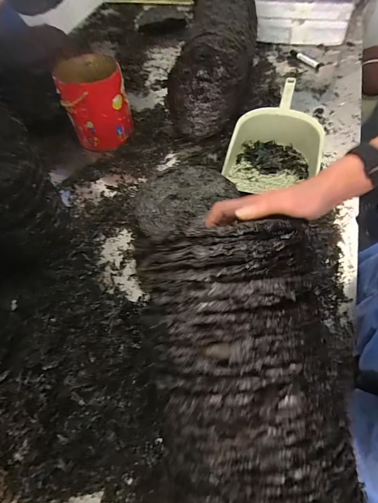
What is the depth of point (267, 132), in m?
0.721
